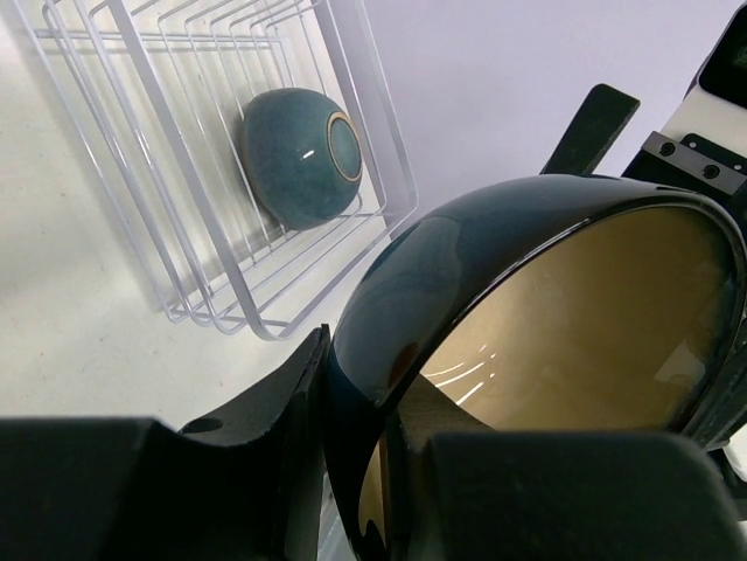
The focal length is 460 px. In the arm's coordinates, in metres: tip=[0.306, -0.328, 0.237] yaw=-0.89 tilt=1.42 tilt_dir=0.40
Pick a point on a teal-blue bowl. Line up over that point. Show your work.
Teal-blue bowl: pixel (301, 158)
Going straight down, the gripper lands at: (10, 381)
Error right in the picture ≈ 0.139 m
Error up in the picture ≈ 0.212 m
Picture right, in the arm's axes = (cos(yaw), sin(yaw)) = (cos(-0.89), sin(-0.89)) = (0.629, -0.777)
Picture up, in the arm's axes = (-sin(yaw), cos(yaw)) = (0.777, 0.629)
Move = error right · picture right + error up · picture up = 0.139 · (0.629, -0.777) + 0.212 · (0.777, 0.629) = (0.252, 0.025) m
Target = tip + move = (0.306, -0.328) + (0.252, 0.025) = (0.558, -0.303) m
Length of the move = √(0.252² + 0.025²) = 0.253 m
Already lined up (within 0.02 m)? 0.253 ≥ 0.02, so no
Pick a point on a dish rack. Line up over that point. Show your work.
Dish rack: pixel (175, 203)
Going straight down, the gripper lands at: (10, 381)
Error right in the picture ≈ 0.075 m
Error up in the picture ≈ 0.152 m
Picture right, in the arm's axes = (cos(yaw), sin(yaw)) = (cos(-0.89), sin(-0.89)) = (0.629, -0.777)
Picture up, in the arm's axes = (-sin(yaw), cos(yaw)) = (0.777, 0.629)
Move = error right · picture right + error up · picture up = 0.075 · (0.629, -0.777) + 0.152 · (0.777, 0.629) = (0.165, 0.037) m
Target = tip + move = (0.306, -0.328) + (0.165, 0.037) = (0.471, -0.291) m
Length of the move = √(0.165² + 0.037²) = 0.169 m
Already lined up (within 0.02 m)? 0.169 ≥ 0.02, so no
